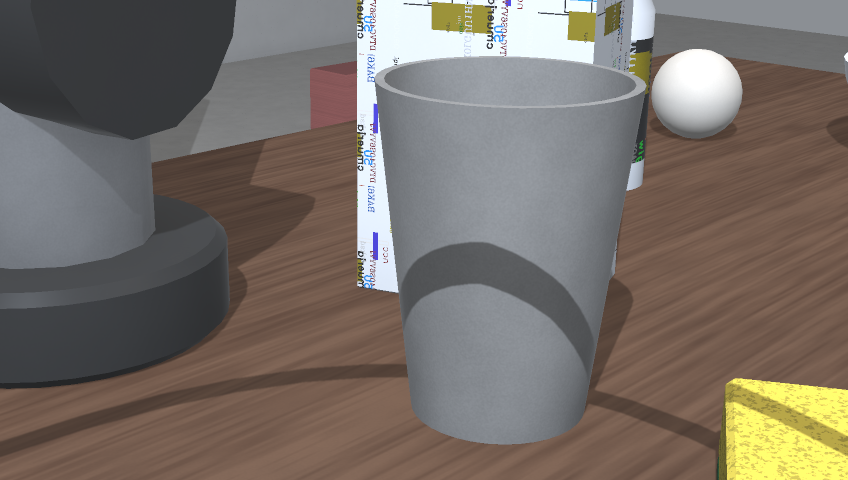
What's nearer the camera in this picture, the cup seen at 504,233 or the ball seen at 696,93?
the cup

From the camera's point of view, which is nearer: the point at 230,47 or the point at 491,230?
the point at 491,230

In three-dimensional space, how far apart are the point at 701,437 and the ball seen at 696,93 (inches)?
around 15.5 in

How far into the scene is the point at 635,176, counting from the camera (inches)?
around 25.8 in

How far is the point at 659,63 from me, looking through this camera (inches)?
around 40.6 in

